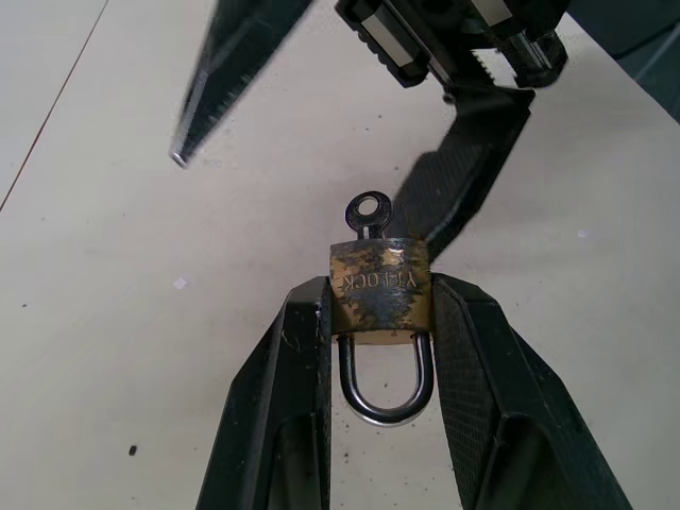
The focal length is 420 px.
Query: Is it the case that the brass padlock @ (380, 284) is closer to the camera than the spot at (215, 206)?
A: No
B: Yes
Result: B
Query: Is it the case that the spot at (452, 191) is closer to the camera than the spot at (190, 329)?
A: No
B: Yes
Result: B
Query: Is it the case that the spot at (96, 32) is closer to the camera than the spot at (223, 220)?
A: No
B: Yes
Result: A
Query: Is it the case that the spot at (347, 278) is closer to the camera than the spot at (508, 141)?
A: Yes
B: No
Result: A
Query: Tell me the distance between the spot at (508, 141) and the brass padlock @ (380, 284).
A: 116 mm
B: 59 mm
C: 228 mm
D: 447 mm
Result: B
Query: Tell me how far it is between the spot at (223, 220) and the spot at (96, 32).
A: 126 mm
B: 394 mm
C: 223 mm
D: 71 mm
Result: C
